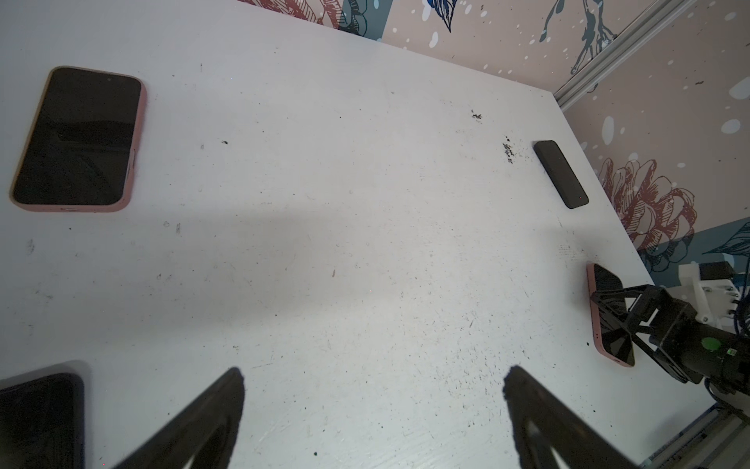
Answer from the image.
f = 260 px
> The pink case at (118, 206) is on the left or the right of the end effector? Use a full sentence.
Relative to the gripper, the pink case at (118, 206) is on the left.
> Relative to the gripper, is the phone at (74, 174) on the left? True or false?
true
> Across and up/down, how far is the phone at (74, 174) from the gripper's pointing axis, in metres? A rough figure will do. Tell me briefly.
Move 0.26 metres left and 0.02 metres up.
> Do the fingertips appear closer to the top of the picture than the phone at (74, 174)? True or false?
False.
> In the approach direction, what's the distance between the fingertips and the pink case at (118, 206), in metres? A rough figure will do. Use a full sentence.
Measured along the approach axis, the fingertips are short of the pink case at (118, 206) by 0.17 metres.
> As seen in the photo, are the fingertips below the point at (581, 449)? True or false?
False.
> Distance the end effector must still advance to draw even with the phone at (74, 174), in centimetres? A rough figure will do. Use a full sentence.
The approach-axis offset between the TCP and the phone at (74, 174) is 17 centimetres.
